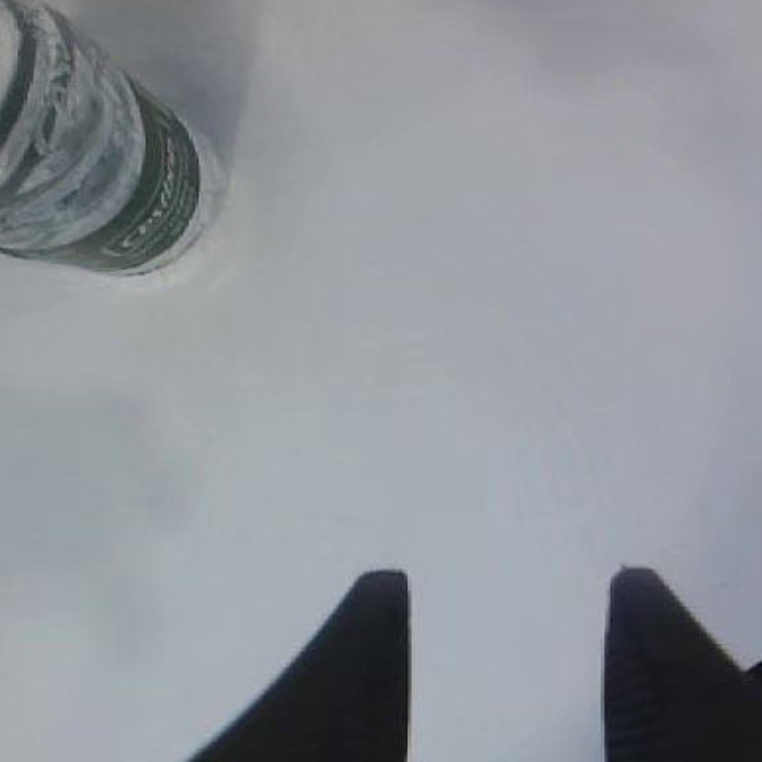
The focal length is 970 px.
Estimate the distance between the fingertips and the bottle. No need to be exact. Don't use digits.

seventeen centimetres

